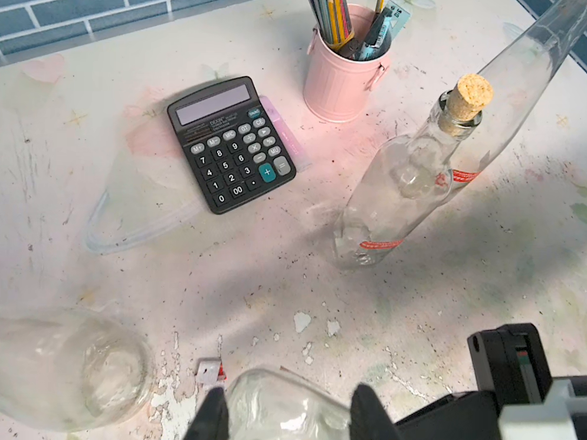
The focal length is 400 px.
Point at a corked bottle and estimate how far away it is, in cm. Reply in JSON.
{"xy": [403, 189], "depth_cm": 31.4}
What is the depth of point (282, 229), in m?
0.482
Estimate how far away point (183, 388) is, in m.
0.395
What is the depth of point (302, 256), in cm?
47.0
